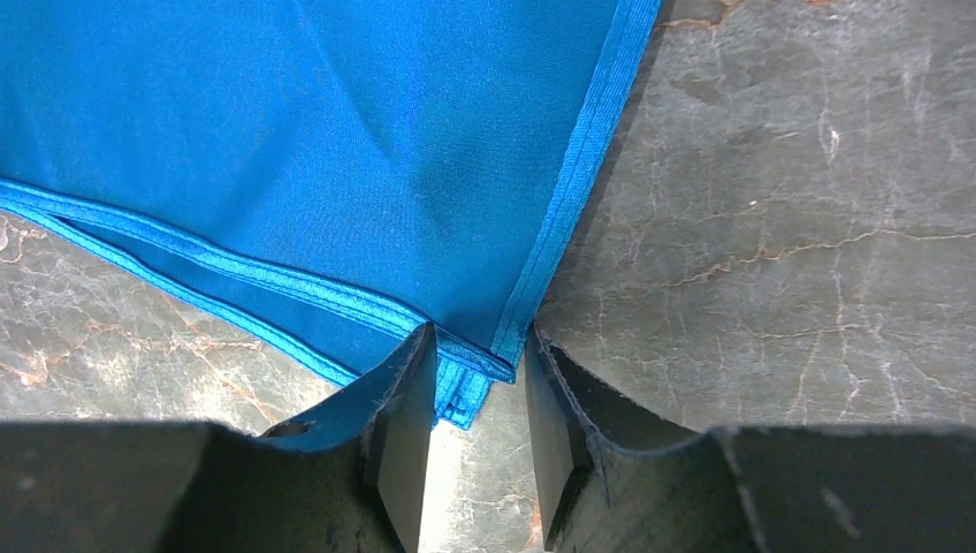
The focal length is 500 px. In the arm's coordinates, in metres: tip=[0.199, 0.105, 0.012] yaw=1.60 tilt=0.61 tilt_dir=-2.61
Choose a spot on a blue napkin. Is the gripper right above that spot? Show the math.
Blue napkin: pixel (323, 160)
Where the gripper would land: (484, 328)
Offset right in the image ≈ -0.054 m
Offset up in the image ≈ 0.048 m
Image right, in the arm's axes = (cos(yaw), sin(yaw)) = (cos(1.60), sin(1.60)) = (-0.029, 1.000)
Image up, in the arm's axes = (-sin(yaw), cos(yaw)) = (-1.000, -0.029)
Move = offset right · image right + offset up · image up = -0.054 · (-0.029, 1.000) + 0.048 · (-1.000, -0.029) = (-0.046, -0.055) m
New position = tip + move = (0.199, 0.105) + (-0.046, -0.055) = (0.153, 0.050) m
Distance to move = √((-0.046)² + (-0.055)²) = 0.072 m
Lined up (within 0.02 m)? 0.072 ≥ 0.02, so no
